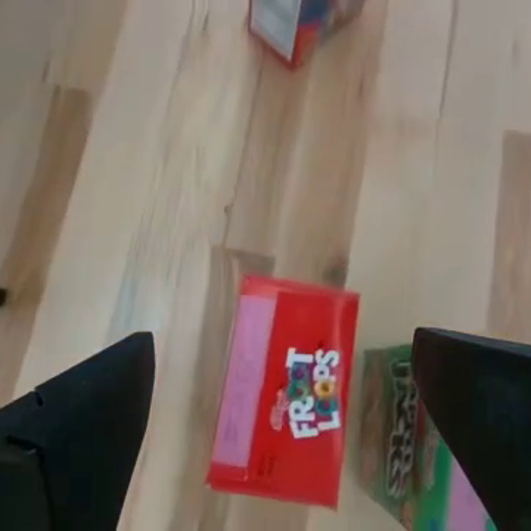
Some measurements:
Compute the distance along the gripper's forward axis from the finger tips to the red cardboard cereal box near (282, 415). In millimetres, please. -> ~33 millimetres
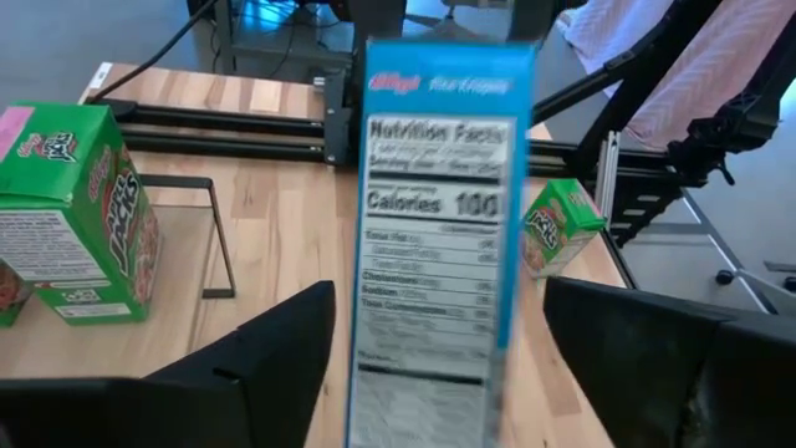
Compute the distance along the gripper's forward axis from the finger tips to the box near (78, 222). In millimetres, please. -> ~72 millimetres
